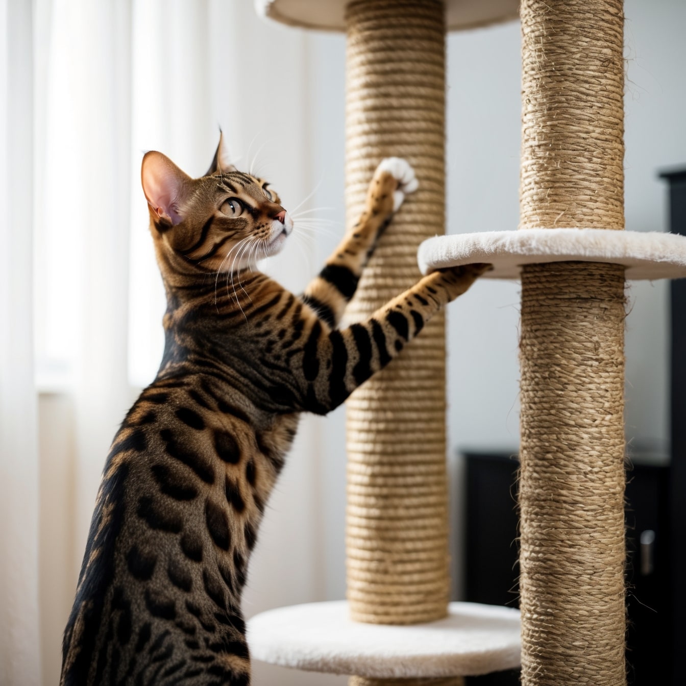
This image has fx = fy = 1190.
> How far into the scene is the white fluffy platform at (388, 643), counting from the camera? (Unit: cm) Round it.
107 centimetres
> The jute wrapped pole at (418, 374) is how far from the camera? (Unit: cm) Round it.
114 centimetres
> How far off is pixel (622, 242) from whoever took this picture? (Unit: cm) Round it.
90 centimetres
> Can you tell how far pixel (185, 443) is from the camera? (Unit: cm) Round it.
95 centimetres
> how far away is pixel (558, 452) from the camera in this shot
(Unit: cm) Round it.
98 centimetres
